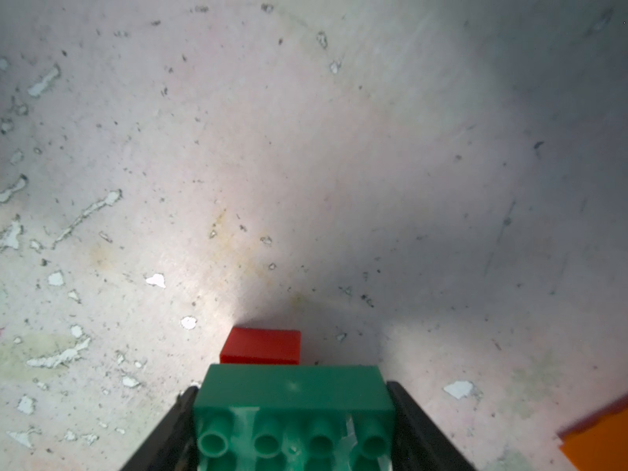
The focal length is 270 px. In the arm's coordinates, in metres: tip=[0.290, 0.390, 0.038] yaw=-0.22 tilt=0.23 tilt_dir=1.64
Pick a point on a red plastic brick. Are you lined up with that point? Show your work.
Red plastic brick: at (252, 345)
Where the gripper would land: (287, 393)
Error right in the image ≈ -0.016 m
Error up in the image ≈ 0.007 m
Image right, in the arm's axes = (cos(yaw), sin(yaw)) = (cos(-0.22), sin(-0.22)) = (0.976, -0.218)
Image up, in the arm's axes = (-sin(yaw), cos(yaw)) = (0.218, 0.976)
Move = error right · image right + error up · image up = -0.016 · (0.976, -0.218) + 0.007 · (0.218, 0.976) = (-0.014, 0.010) m
Goal = tip + move = (0.290, 0.390) + (-0.014, 0.010) = (0.276, 0.400) m
Distance to move = √((-0.014)² + 0.010²) = 0.017 m
Lined up (within 0.02 m)? 0.017 < 0.02, so yes
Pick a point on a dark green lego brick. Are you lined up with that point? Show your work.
Dark green lego brick: at (281, 417)
Where the gripper would land: (287, 393)
Error right in the image ≈ -0.001 m
Error up in the image ≈ 0.008 m (measured in the arm's xy plane; from this camera angle, the point appears below the landing spot)
Image right, in the arm's axes = (cos(yaw), sin(yaw)) = (cos(-0.22), sin(-0.22)) = (0.976, -0.218)
Image up, in the arm's axes = (-sin(yaw), cos(yaw)) = (0.218, 0.976)
Move = error right · image right + error up · image up = -0.001 · (0.976, -0.218) + 0.008 · (0.218, 0.976) = (0.001, 0.008) m
Goal = tip + move = (0.290, 0.390) + (0.001, 0.008) = (0.291, 0.398) m
Distance to move = √(0.001² + 0.008²) = 0.008 m
Lined up (within 0.02 m)? 0.008 < 0.02, so yes
